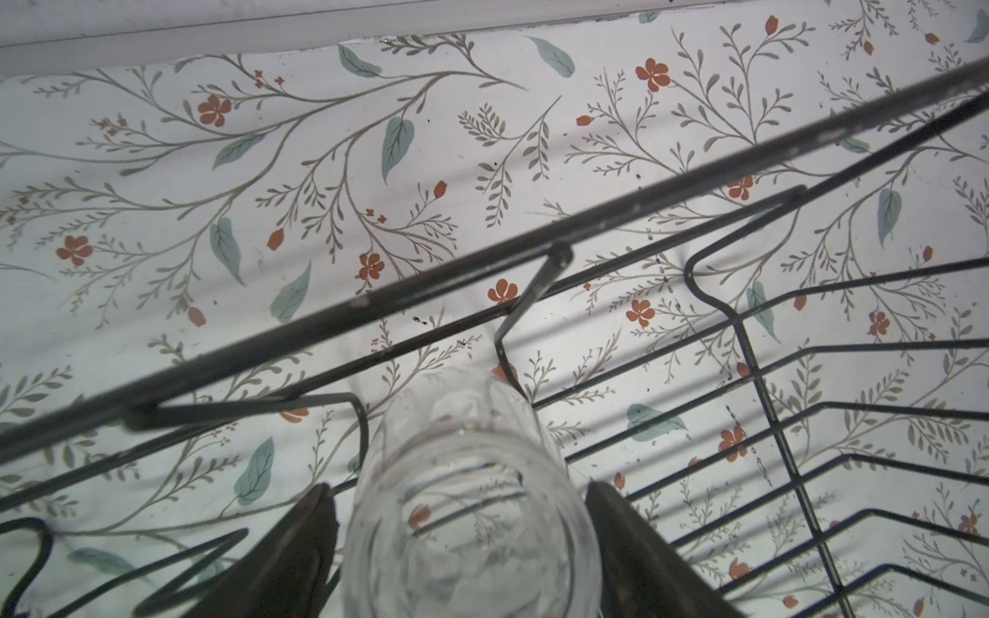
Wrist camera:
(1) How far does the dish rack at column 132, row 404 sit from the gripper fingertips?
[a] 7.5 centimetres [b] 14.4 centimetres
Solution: [a] 7.5 centimetres
